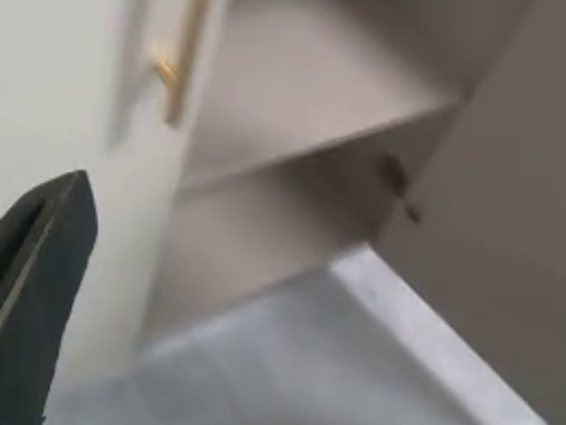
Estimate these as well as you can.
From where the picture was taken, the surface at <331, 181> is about 1019 millimetres away.
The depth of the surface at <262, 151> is 636 millimetres.
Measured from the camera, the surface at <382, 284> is 1067 millimetres away.
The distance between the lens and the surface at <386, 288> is 1065 millimetres.
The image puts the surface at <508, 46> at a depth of 716 millimetres.
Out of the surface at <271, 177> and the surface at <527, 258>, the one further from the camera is the surface at <271, 177>.
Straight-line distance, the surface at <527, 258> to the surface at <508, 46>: 240 millimetres.
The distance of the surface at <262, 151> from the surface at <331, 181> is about 393 millimetres.
